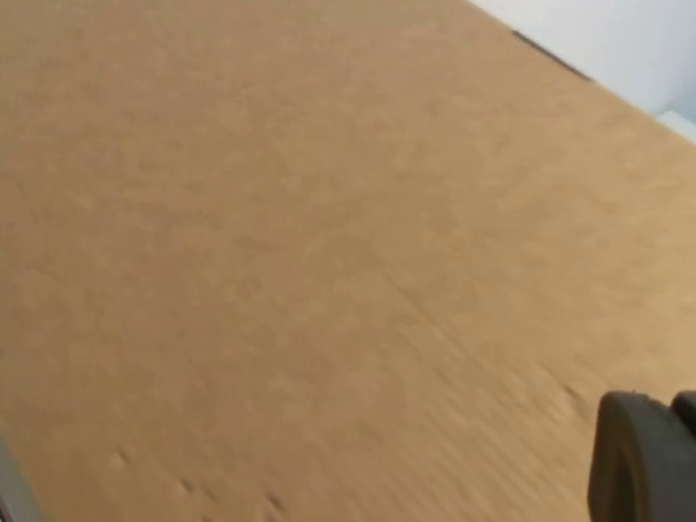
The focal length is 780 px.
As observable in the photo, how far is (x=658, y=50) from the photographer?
86.7 centimetres

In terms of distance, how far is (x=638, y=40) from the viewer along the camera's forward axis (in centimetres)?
83.2

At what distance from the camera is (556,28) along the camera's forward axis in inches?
29.12

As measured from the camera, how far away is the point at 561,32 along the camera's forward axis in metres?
0.749

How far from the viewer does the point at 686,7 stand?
0.844 metres

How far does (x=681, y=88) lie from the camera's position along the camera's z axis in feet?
3.120
